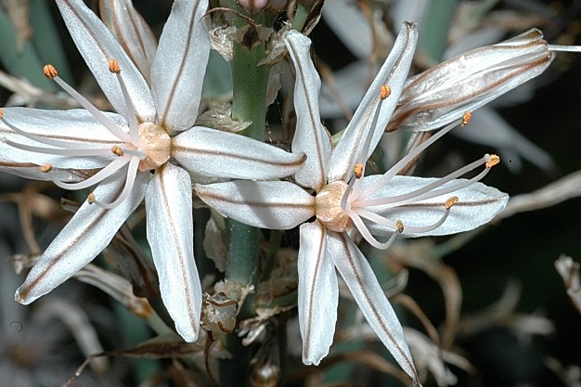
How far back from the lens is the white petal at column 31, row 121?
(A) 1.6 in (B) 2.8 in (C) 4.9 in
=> C
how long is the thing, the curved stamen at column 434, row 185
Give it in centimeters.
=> 1.3 cm
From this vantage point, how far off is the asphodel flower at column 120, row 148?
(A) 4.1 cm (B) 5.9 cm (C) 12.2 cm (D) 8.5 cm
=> C
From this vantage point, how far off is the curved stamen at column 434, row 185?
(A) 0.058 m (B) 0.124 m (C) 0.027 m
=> B
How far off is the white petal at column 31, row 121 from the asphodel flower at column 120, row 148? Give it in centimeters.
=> 0.9 cm
